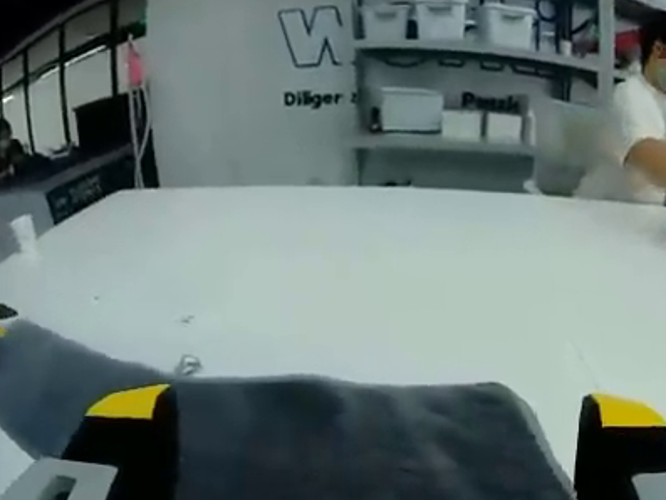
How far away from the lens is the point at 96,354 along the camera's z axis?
37.0cm

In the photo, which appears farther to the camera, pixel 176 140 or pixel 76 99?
pixel 76 99

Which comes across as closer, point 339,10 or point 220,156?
point 339,10

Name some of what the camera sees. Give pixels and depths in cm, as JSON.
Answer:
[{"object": "person", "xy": [651, 128], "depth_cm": 68.2}, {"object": "towel", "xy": [314, 463], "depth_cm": 25.3}]

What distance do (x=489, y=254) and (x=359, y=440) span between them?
42.0cm

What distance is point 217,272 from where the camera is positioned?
56.3 cm

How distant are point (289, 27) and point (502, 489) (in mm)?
2710

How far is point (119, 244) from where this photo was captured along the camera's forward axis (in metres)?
0.682

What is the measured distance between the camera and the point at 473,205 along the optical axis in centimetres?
78.8

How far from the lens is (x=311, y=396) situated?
305 mm

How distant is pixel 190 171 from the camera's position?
2683 millimetres

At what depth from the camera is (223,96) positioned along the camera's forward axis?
2439 millimetres

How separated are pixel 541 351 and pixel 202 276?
1.651 feet

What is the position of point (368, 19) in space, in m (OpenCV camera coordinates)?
(0.176, -1.324, 1.720)

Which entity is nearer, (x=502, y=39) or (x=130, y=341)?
(x=130, y=341)

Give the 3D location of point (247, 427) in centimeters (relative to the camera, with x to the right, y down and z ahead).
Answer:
(-8.1, 16.2, 29.0)

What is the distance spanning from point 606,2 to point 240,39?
8.151ft

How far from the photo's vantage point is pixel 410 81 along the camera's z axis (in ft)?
7.330
